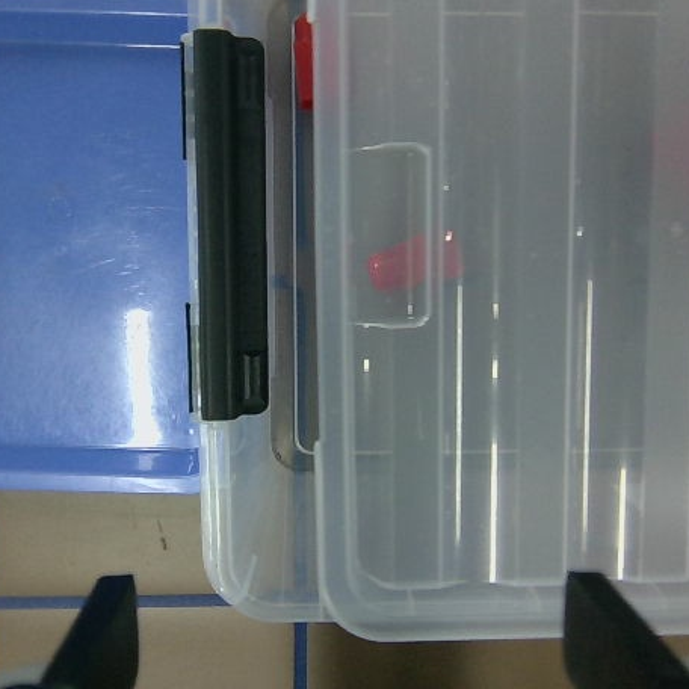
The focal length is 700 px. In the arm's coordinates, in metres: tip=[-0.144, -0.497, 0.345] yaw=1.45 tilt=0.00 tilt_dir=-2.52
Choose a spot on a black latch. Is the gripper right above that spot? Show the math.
Black latch: pixel (227, 62)
Where the gripper would land: (318, 359)
Offset right in the image ~ -0.044 m
Offset up in the image ~ 0.162 m
Image right, in the arm's axes = (cos(yaw), sin(yaw)) = (cos(1.45), sin(1.45)) = (0.121, 0.993)
Image up, in the arm's axes = (-sin(yaw), cos(yaw)) = (-0.993, 0.121)
Move = offset right * image right + offset up * image up = -0.044 * (0.121, 0.993) + 0.162 * (-0.993, 0.121) = (-0.166, -0.024) m
Goal = tip + move = (-0.144, -0.497) + (-0.166, -0.024) = (-0.310, -0.521) m
Distance to move = sqrt((-0.166)**2 + (-0.024)**2) = 0.168 m
Lined up (within 0.02 m)? 0.168 >= 0.02, so no
